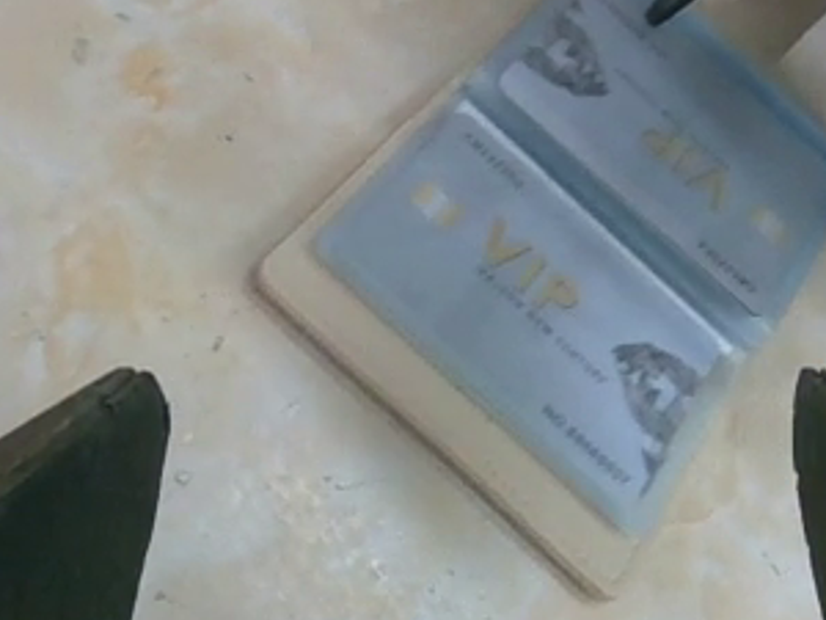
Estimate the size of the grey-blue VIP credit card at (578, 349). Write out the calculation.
Real span ≈ 9.8 cm
Endpoints: (381, 169), (690, 451)
Span in the image = √((690 − 381)² + (451 − 169)²) = 418 px
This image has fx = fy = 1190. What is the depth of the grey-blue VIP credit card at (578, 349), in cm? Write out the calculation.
Distance = focal length × real span / span in the image = 1190 × 9.8 / 418 = 27.9 cm
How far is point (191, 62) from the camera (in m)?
0.267
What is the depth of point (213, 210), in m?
0.254
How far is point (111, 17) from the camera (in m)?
0.262
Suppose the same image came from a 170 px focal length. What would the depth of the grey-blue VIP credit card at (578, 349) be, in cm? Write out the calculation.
Distance = focal length × real span / span in the image = 170 × 9.8 / 418 = 4.0 cm
